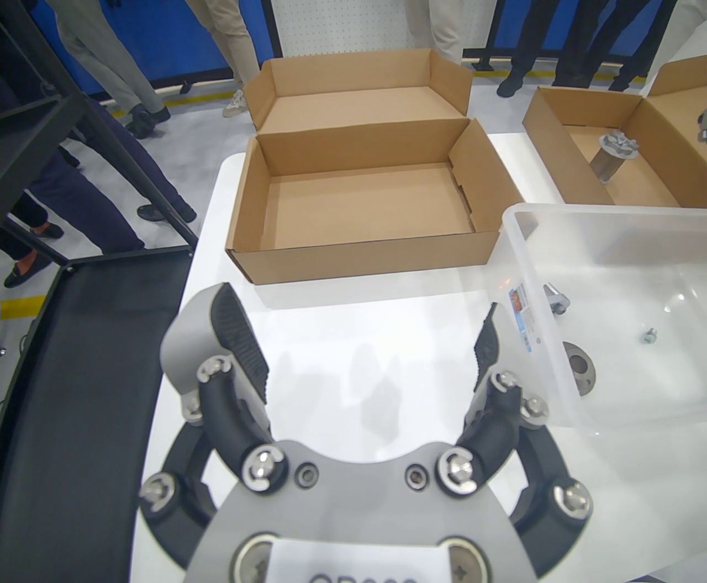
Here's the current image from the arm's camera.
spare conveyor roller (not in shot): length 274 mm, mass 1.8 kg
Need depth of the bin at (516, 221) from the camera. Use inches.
It's roughly 9.9 inches from the lens.

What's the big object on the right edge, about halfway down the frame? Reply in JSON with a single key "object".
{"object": "clear plastic bin"}

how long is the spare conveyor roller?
274 mm

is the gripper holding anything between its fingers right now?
No, it's empty.

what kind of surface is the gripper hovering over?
It's over a smooth white tabletop.

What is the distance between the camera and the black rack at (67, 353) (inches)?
I'd say 17.6 inches.

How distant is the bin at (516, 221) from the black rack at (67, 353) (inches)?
Just about 28.7 inches.

